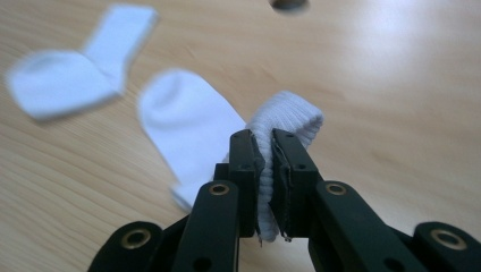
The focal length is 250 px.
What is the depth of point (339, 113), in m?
0.220
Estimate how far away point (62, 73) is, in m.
0.268
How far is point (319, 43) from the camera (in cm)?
26.2
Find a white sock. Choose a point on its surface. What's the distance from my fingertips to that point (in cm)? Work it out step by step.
Where the fingertips would meet: pixel (259, 150), depth ≈ 11.2 cm
White sock: pixel (62, 81), depth ≈ 26.1 cm
Forward = object depth − fingertip depth = 26.1 − 11.2 = 14.9 cm
Right of the fingertips ≈ -19.8 cm
Down from the fingertips ≈ -6.5 cm
Total distance = √(forward² + right² + down²) = √(14.9² + (-19.8)² + (-6.5)²) = 25.6 cm
